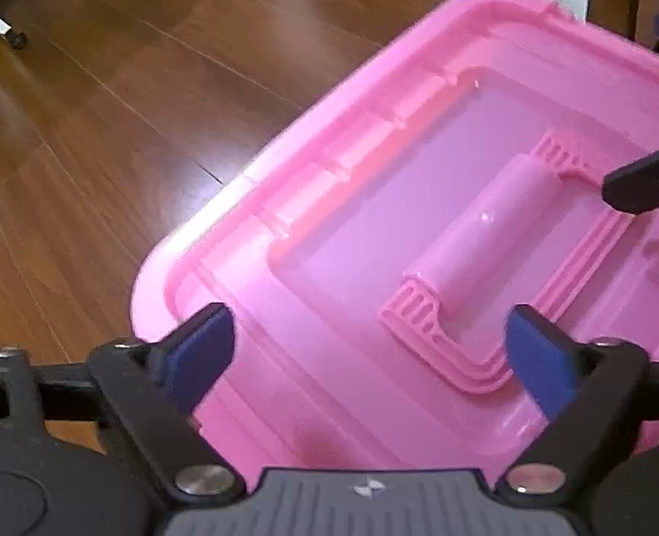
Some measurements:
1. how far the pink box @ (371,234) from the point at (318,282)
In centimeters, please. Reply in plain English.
The distance from the pink box @ (371,234) to the point at (318,282) is 2.7 centimeters.
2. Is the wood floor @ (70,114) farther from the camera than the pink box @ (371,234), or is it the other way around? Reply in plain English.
Checking the wood floor @ (70,114) against the pink box @ (371,234), the farther from the camera turns out to be the wood floor.
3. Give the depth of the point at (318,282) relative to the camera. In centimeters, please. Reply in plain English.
The depth of the point at (318,282) is 20.0 centimeters.
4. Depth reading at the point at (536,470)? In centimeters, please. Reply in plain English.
Measured from the camera, the point at (536,470) is 6.4 centimeters away.
